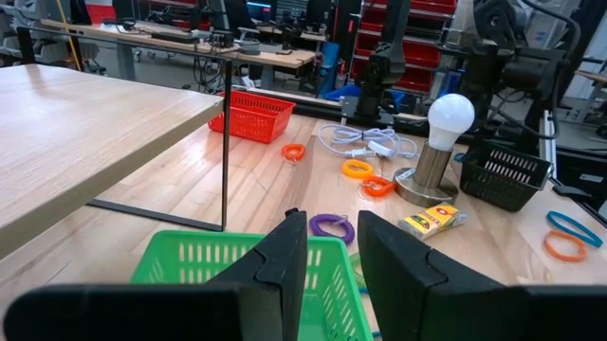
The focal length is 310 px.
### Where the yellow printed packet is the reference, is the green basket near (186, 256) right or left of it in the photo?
left

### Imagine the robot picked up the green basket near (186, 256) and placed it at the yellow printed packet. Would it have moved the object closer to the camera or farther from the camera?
farther

